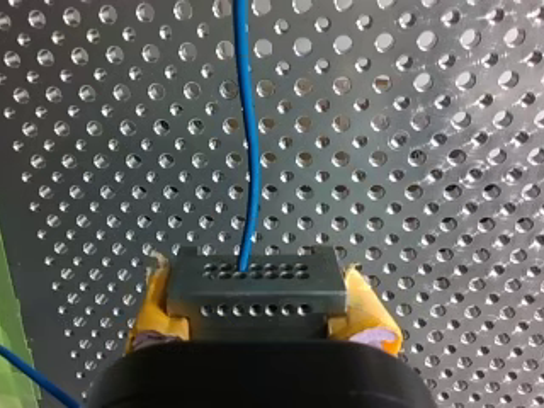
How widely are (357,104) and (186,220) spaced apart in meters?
0.12

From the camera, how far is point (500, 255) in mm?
302

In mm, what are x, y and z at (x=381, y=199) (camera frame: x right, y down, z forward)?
(62, -2, 294)

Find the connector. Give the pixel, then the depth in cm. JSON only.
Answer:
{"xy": [255, 281], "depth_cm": 12.2}

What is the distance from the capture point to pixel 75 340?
364mm

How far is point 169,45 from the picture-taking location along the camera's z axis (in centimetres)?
26.9

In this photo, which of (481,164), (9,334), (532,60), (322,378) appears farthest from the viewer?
(9,334)

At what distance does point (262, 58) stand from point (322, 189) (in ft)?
0.26

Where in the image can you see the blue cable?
(254,170)

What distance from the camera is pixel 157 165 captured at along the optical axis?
299 millimetres

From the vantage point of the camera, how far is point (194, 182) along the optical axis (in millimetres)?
301

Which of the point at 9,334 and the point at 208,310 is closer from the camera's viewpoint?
the point at 208,310

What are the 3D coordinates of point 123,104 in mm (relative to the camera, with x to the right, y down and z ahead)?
(-83, -56, 285)

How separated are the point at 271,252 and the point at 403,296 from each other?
0.09 metres

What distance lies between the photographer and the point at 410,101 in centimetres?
27.0

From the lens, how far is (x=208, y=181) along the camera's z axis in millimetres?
300

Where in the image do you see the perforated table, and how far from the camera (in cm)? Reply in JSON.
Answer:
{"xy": [436, 170], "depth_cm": 28.8}

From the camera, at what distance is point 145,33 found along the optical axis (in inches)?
10.52

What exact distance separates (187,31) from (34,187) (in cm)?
13.9

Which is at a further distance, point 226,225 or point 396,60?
point 226,225
